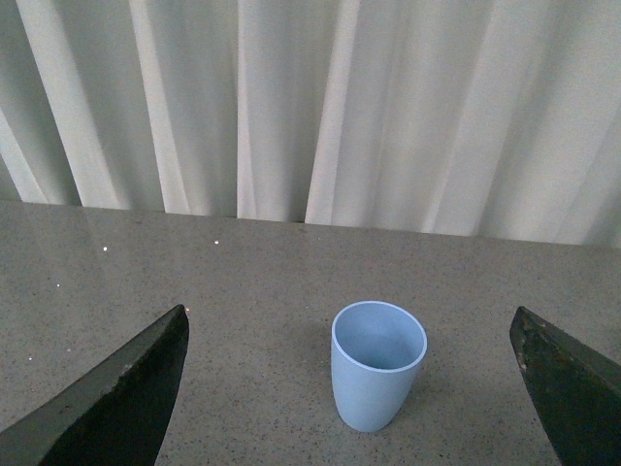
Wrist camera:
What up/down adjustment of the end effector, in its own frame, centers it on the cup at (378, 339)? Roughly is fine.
20 cm down

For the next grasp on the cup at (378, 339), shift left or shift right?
right

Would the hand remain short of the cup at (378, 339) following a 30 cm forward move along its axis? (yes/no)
no

